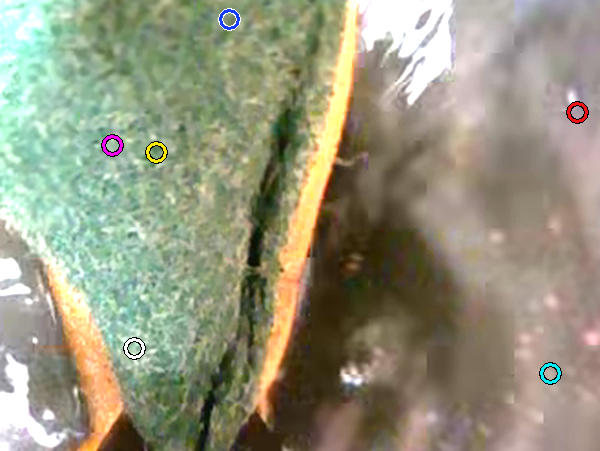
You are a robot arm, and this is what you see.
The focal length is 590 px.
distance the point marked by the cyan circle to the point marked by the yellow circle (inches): 2.7
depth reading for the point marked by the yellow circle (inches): 3.1
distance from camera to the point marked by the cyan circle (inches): 4.0
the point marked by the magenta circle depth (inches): 3.1
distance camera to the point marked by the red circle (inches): 3.6
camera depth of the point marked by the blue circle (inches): 3.1
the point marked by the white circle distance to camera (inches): 3.3
